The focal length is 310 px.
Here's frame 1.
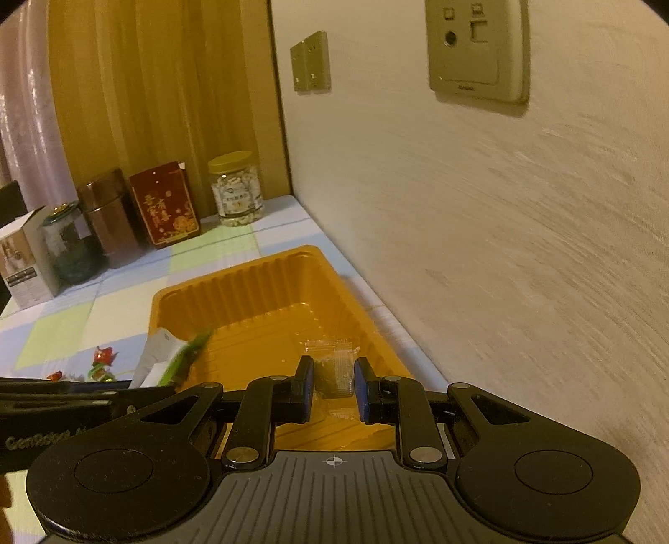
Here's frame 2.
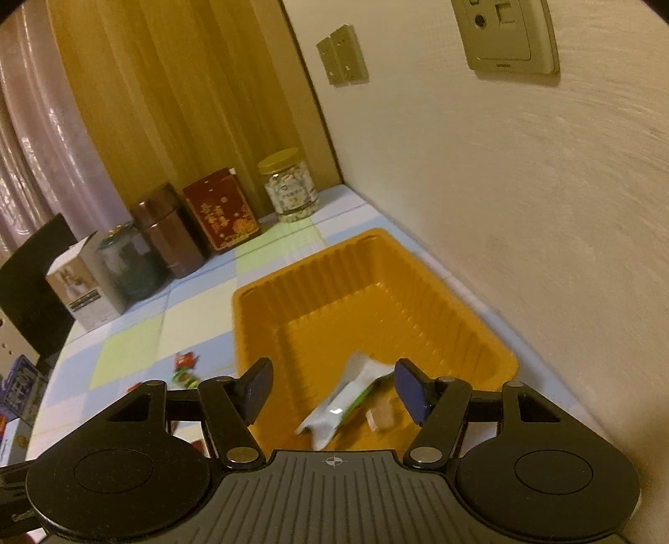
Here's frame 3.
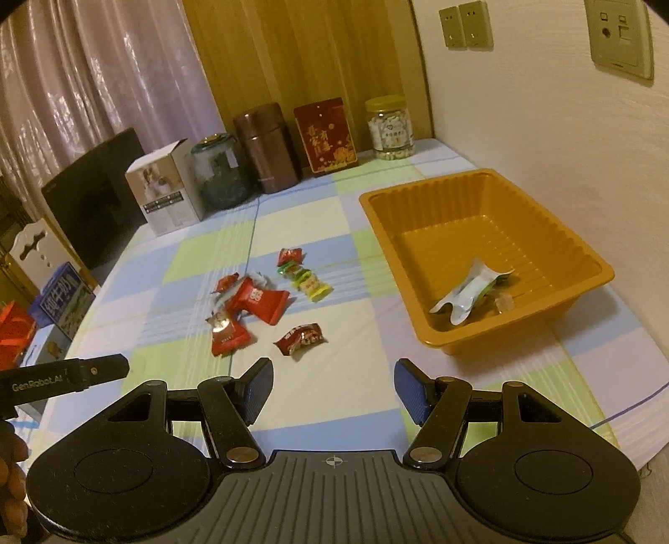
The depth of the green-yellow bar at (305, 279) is 0.41 m.
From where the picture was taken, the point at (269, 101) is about 0.62 m away.
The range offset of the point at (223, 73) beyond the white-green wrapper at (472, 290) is 0.26 m.
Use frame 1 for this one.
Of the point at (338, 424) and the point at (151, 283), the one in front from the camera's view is the point at (338, 424).
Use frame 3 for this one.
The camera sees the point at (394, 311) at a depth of 0.34 m.
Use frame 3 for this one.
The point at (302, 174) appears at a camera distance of 0.69 m.
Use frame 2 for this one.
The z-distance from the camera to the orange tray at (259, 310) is 0.39 m.
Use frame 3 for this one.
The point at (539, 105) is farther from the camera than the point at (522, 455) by 0.25 m.
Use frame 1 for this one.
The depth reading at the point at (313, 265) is 0.37 m.
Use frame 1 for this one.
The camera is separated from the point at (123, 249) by 0.54 m.
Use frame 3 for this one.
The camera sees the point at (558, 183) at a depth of 0.33 m.
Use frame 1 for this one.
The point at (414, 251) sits 0.29 m from the camera.
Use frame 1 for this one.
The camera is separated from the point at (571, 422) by 0.14 m.
